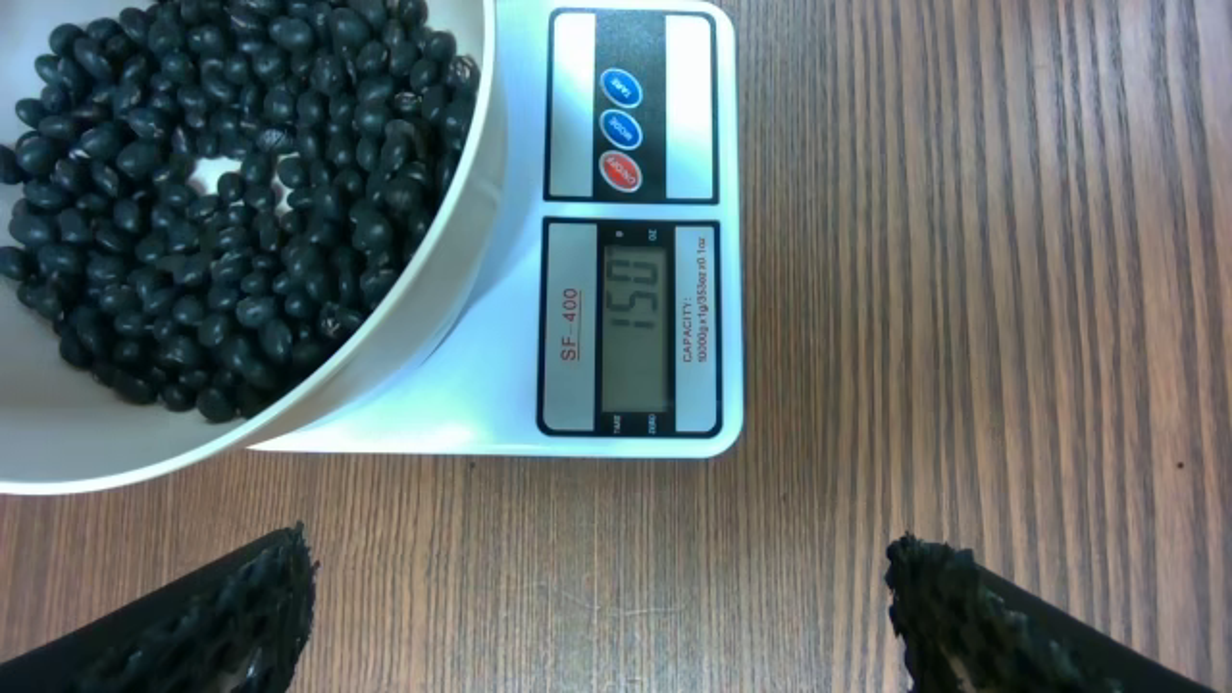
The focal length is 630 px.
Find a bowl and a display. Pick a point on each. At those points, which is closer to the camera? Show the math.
Bowl: at (83, 441), depth ≈ 14.0 cm
Display: at (636, 262), depth ≈ 19.5 cm
Depths: 14.0 < 19.5
Closer: bowl
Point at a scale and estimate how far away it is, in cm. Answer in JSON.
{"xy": [584, 366], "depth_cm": 19.0}
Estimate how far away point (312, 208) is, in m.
0.17
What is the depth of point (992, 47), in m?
0.22
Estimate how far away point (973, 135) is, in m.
0.21
